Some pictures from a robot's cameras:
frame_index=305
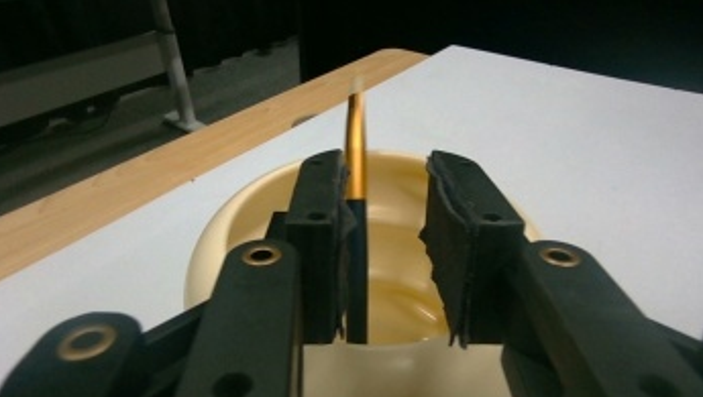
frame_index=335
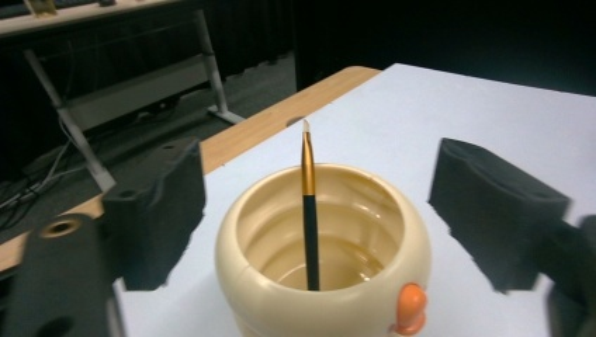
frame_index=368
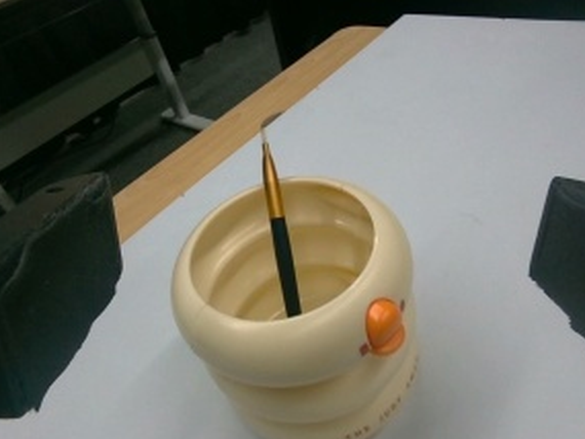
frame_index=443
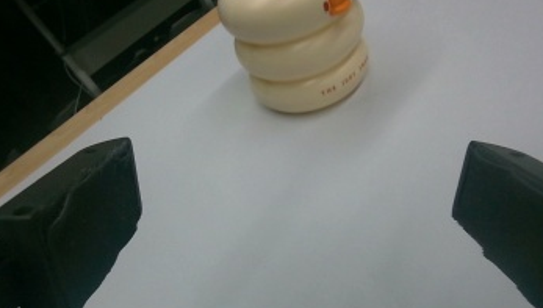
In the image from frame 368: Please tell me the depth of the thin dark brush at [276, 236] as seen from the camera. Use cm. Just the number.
21.0
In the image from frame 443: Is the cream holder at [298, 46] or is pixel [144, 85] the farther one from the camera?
pixel [144, 85]
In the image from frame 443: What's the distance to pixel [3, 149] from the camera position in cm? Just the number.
148.0
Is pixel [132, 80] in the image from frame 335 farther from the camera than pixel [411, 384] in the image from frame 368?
Yep
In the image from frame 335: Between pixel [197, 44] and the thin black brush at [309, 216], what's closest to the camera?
thin black brush at [309, 216]
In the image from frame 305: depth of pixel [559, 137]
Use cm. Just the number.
37.2
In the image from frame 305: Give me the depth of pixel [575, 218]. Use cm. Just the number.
28.0
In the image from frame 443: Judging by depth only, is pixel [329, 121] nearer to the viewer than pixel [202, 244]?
Nope
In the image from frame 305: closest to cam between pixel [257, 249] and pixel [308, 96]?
pixel [257, 249]
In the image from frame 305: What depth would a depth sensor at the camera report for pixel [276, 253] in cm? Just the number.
7.6
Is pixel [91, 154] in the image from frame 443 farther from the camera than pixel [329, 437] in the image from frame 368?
Nope
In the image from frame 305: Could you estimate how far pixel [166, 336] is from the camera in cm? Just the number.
6.8
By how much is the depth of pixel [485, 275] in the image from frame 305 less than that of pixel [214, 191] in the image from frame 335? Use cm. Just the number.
23.9
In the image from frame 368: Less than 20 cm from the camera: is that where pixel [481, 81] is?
Nope
